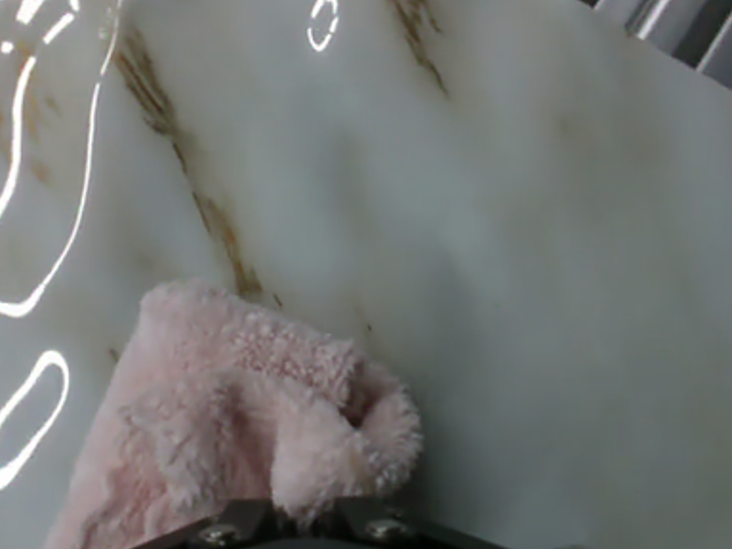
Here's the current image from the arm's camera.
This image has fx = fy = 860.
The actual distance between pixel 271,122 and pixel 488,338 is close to 0.10 m.
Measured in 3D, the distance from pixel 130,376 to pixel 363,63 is 0.14 m.
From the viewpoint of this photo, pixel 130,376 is 0.21 m away.
